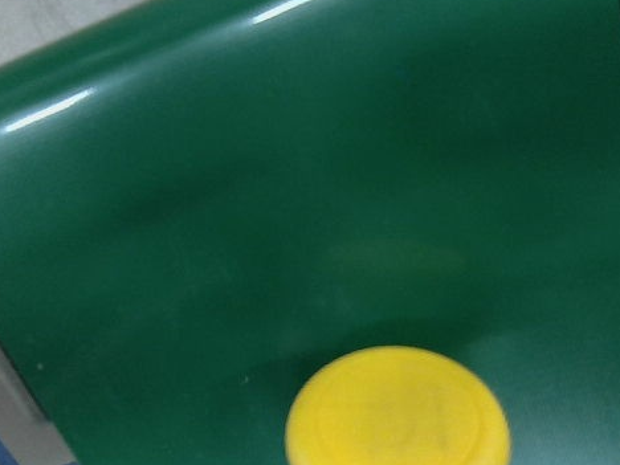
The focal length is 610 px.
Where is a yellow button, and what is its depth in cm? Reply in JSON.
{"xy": [399, 435], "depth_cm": 12.5}
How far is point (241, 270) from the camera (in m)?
0.136
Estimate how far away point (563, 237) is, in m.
0.131
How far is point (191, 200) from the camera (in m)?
0.130
